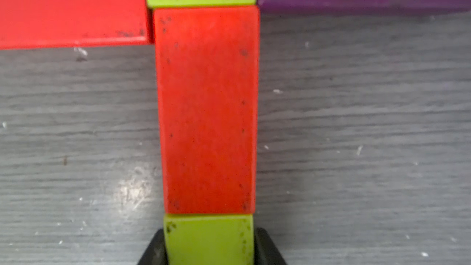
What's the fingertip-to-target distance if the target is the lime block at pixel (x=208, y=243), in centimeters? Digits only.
2.3
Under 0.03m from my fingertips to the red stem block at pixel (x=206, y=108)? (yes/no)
no
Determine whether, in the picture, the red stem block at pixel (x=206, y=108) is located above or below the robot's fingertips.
above
